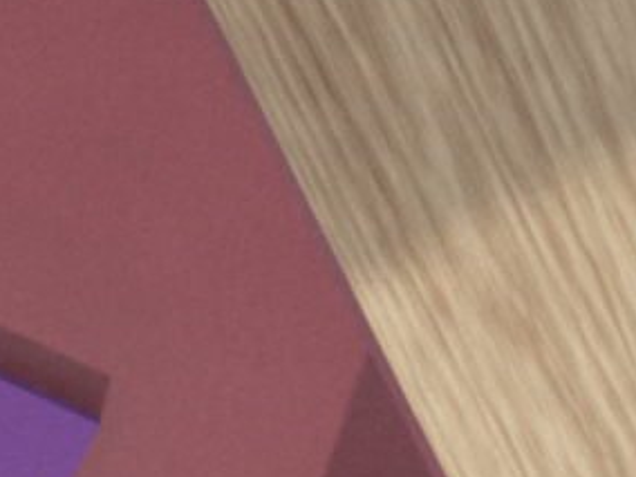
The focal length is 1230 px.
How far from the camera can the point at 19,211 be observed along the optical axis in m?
0.178

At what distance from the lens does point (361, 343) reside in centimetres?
18.9

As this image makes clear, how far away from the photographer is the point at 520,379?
87.5 centimetres

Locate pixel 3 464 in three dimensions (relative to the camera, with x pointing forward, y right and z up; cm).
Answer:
(18.3, -4.8, -3.5)

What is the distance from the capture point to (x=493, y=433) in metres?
0.882

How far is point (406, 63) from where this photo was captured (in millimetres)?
816

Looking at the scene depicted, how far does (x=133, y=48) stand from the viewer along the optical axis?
0.175 metres

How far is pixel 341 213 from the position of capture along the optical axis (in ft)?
2.734

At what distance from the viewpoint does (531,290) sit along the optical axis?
860 millimetres

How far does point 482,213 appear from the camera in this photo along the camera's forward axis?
0.844 m
